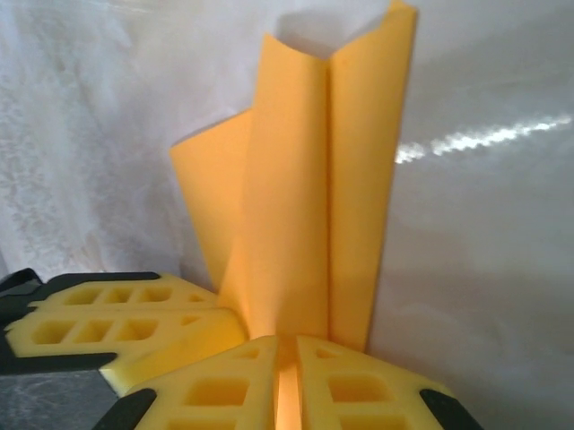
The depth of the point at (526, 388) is 62 mm.
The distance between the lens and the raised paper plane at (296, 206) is 81 mm.
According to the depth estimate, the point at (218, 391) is 71 mm from the camera.
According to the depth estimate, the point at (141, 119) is 127 mm from the camera.
